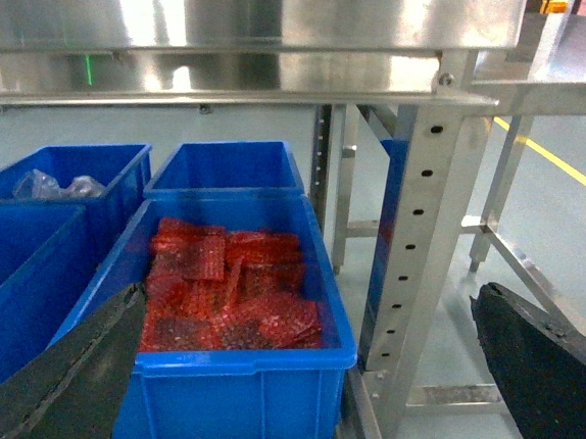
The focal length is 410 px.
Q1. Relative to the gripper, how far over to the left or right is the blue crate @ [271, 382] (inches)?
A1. Left 0.5 in.

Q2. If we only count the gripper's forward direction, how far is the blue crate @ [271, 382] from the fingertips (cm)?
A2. 22.4 cm.

